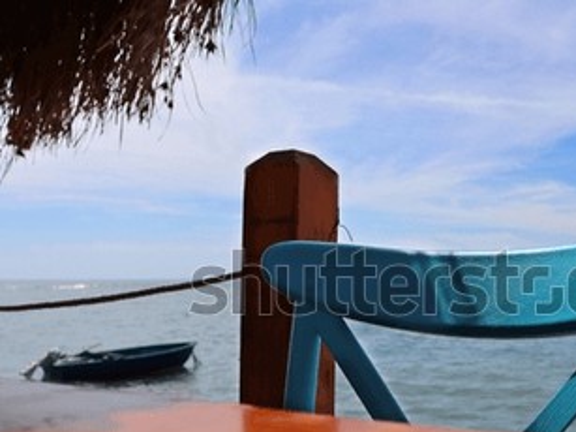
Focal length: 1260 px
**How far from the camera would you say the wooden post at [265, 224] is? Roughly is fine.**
Depth: 1.8 m.

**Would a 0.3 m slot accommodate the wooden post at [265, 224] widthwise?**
Yep.

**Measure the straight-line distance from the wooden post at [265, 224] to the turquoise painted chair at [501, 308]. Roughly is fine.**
My estimate is 0.6 m.

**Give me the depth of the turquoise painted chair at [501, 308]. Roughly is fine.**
1.2 m, roughly.

